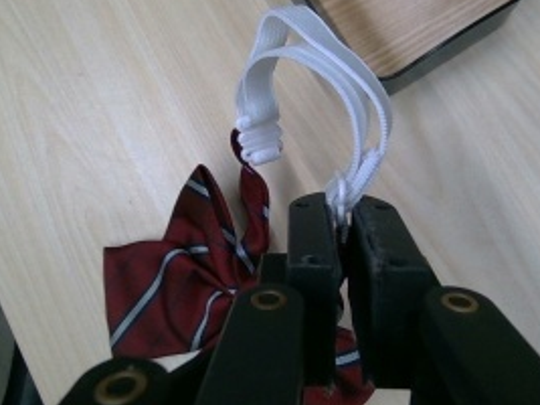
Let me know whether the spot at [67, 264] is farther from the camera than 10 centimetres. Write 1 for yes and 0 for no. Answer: 1
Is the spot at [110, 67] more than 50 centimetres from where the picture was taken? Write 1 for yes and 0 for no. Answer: 0
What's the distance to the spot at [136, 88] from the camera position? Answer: 25.4 centimetres
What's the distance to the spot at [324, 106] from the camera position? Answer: 23.4 centimetres
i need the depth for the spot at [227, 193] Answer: 23.9 centimetres
